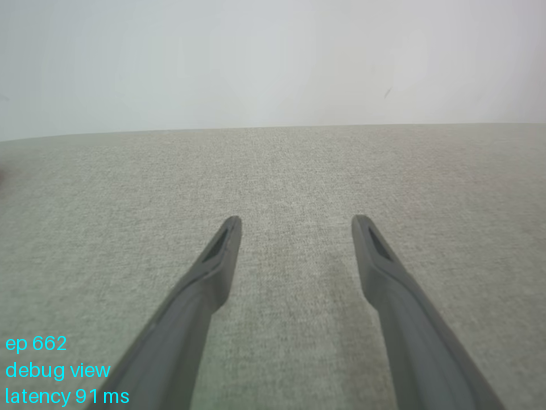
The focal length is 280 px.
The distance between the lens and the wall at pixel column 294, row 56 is 41.2 cm.
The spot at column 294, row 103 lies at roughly 44.8 cm from the camera.
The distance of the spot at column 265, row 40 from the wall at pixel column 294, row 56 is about 4.7 cm.
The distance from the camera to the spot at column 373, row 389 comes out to 8.2 cm.
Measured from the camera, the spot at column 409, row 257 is 12.4 cm away.
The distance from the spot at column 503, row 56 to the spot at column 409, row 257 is 52.6 cm.
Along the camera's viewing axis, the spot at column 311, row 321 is 10.1 cm out.
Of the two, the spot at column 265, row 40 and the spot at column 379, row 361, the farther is the spot at column 265, row 40.
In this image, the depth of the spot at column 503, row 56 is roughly 43.3 cm.
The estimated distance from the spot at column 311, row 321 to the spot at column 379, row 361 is 2.7 cm.
